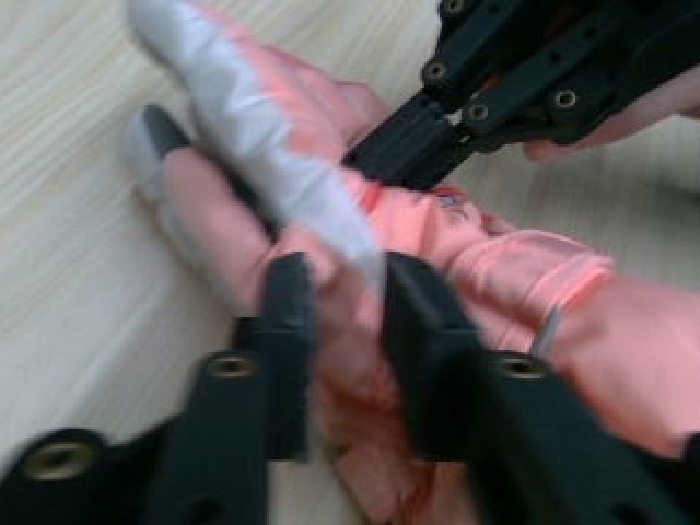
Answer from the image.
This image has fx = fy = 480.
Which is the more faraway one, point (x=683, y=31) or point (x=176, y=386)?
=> Point (x=176, y=386).
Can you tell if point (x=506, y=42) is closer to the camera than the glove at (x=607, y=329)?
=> No.
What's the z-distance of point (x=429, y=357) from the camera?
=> Around 0.077m.
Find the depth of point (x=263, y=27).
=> Around 0.257m.
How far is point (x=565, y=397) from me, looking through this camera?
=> Around 0.066m.
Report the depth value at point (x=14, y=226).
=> Around 0.161m.
